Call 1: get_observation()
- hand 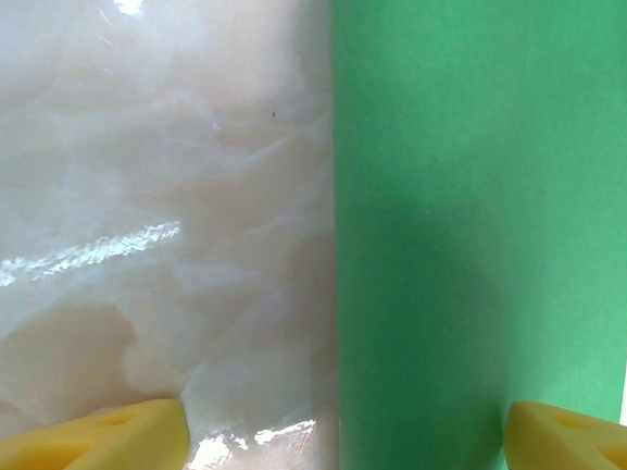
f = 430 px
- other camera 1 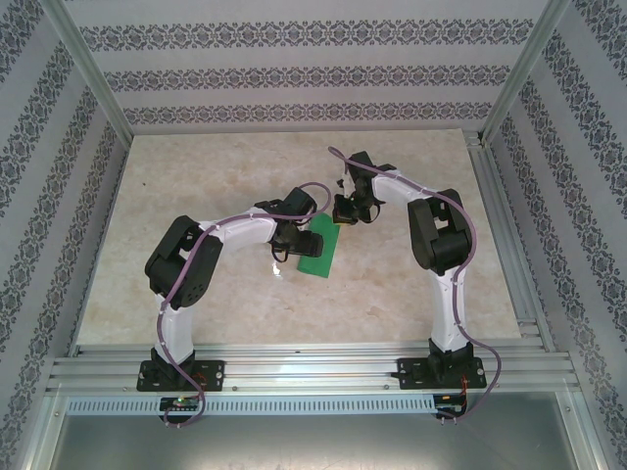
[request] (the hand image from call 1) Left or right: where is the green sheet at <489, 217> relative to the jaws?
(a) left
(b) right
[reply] (b)
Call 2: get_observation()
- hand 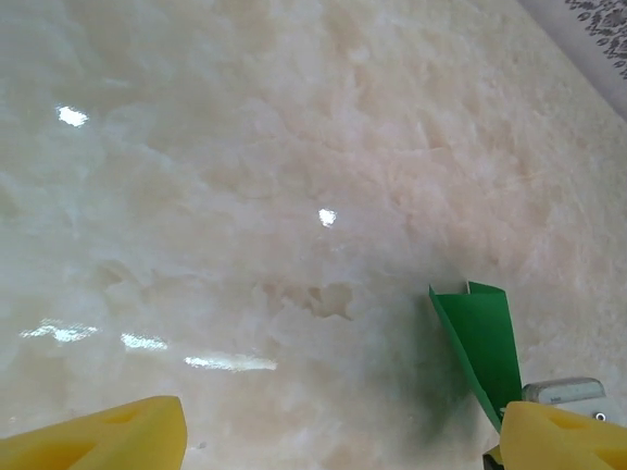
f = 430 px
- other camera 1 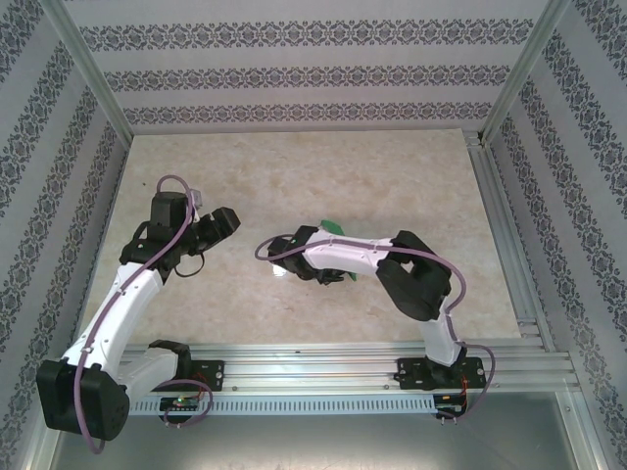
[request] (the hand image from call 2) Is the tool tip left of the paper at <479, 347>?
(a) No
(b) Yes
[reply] (b)
